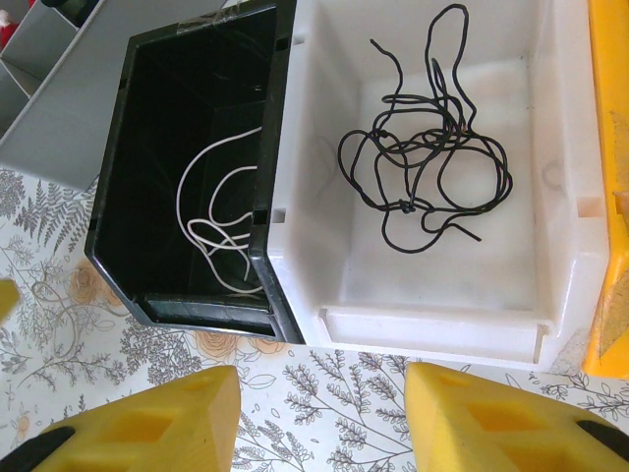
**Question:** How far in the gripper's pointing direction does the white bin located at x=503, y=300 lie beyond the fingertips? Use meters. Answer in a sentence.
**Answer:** Counting only the direction the gripper points, the white bin located at x=503, y=300 is ahead of the jaw tips by 0.092 meters.

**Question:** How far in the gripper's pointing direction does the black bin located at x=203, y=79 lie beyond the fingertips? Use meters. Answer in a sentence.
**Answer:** Counting only the direction the gripper points, the black bin located at x=203, y=79 is ahead of the jaw tips by 0.214 meters.

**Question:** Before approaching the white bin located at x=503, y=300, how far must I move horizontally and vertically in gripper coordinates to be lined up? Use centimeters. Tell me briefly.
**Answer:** Go 9.4 centimeters right and 4.0 centimeters down.

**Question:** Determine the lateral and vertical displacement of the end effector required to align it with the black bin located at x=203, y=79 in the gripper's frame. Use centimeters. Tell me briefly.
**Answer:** Go 7.8 centimeters left and 5.8 centimeters up.

